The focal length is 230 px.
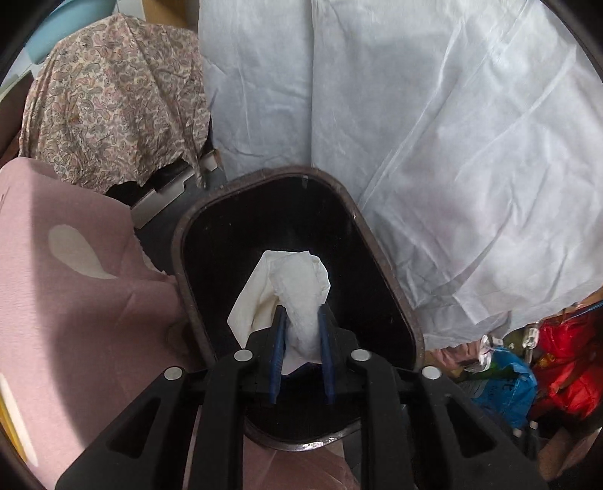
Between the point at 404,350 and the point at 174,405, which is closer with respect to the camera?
the point at 174,405

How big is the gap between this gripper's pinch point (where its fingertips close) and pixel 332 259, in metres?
0.233

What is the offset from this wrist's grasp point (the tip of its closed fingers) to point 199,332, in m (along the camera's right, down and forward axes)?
(-0.100, 0.043, 0.071)

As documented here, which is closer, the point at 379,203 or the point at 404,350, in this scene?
the point at 404,350

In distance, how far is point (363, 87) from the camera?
0.593 feet

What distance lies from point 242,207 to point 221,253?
0.090m

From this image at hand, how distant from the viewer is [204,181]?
809mm

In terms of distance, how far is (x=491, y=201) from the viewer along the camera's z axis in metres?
0.146

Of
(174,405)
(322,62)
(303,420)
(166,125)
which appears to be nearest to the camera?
(174,405)

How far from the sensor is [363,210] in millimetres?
287

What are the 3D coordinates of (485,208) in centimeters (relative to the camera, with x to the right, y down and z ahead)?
(16.1, -3.9, 15.3)

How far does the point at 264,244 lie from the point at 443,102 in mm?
339

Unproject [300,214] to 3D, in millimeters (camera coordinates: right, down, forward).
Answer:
(-3, -57, 337)

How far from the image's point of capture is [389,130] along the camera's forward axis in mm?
193

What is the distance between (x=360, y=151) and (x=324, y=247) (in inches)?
6.55

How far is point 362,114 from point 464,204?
13.6 cm

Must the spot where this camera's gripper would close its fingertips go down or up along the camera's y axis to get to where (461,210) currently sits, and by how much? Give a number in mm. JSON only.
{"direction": "up", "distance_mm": 74}

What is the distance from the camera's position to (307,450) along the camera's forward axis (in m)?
0.164

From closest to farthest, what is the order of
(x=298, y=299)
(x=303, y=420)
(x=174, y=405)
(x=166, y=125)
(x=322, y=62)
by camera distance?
(x=174, y=405)
(x=298, y=299)
(x=322, y=62)
(x=303, y=420)
(x=166, y=125)

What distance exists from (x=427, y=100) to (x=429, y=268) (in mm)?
186

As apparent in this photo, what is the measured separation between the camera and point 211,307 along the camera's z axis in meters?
0.264

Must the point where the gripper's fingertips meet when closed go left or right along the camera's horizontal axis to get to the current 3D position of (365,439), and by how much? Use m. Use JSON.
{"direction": "right", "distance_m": 0.017}

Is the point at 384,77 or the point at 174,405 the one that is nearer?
the point at 174,405

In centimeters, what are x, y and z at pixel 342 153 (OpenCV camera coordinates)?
(4.8, -12.3, 26.5)

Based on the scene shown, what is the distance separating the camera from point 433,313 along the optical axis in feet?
0.923

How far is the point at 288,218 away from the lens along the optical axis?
0.349 m

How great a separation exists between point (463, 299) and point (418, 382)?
0.213m
